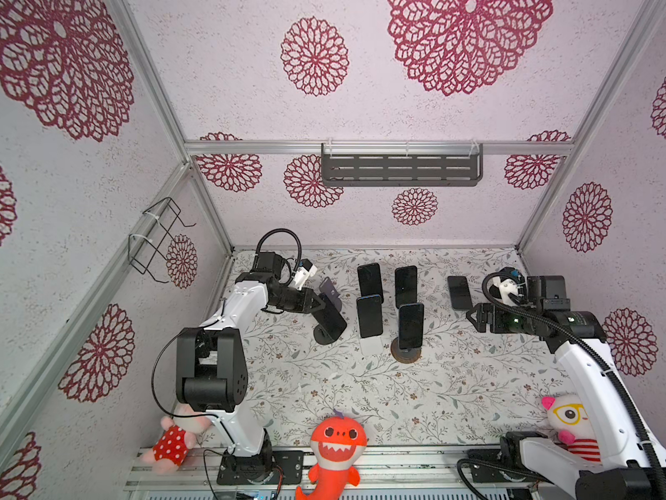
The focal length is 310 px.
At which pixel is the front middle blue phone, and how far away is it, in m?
(369, 308), 0.880 m
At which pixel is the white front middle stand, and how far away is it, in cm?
(372, 346), 95.8 cm
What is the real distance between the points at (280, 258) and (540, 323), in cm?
59.4
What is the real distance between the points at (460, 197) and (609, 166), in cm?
42.2
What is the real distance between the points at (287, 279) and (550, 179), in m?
0.931
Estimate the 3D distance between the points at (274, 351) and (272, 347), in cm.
1.3
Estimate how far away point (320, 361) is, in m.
0.934
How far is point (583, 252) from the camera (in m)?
0.956
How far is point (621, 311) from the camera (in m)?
0.818
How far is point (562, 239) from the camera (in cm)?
104.0
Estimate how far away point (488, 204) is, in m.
1.138
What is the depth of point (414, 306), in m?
0.854
